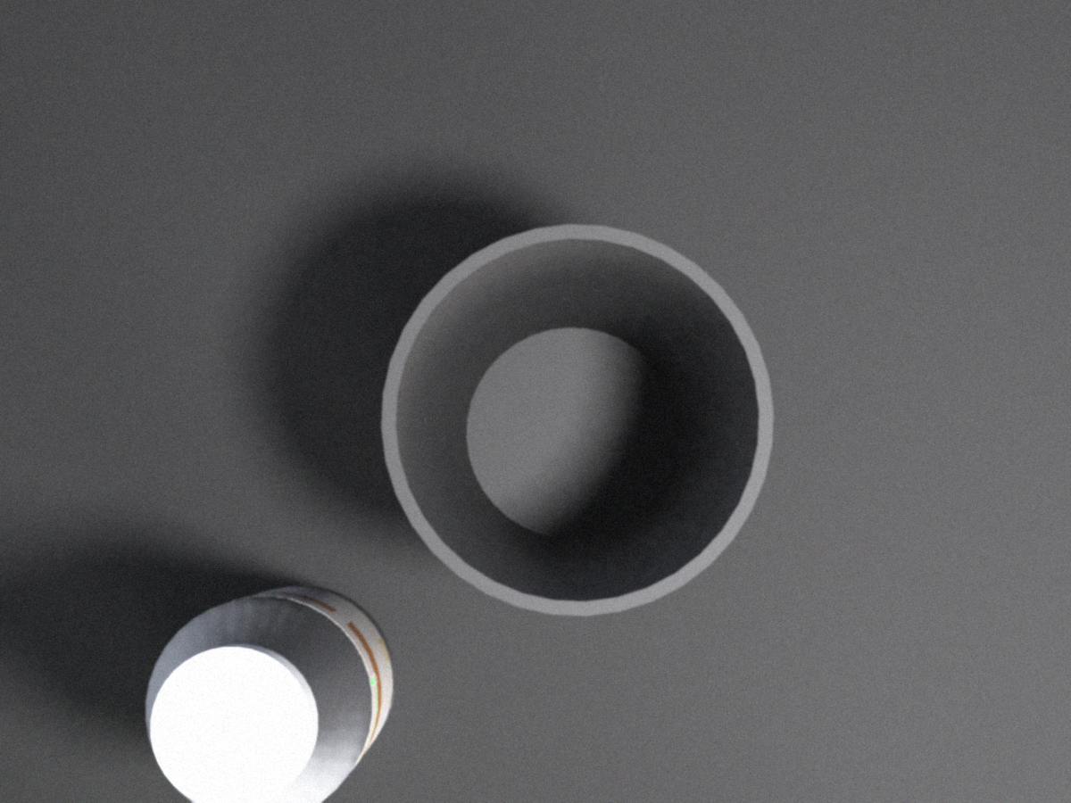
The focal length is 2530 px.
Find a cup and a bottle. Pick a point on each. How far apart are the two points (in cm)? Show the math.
Cup: pixel (577, 419), depth ≈ 61.2 cm
Bottle: pixel (270, 697), depth ≈ 47.2 cm
Offset across the image ≈ 7.8 cm
Depth offset = 61.2 − 47.2 = 14.0 cm
Total distance = √(offset across the image² + depth offset²) = √(7.8² + 14.0²) = 16.0 cm
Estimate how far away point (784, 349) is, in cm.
61.7
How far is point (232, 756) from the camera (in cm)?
47.2
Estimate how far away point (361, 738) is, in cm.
51.3
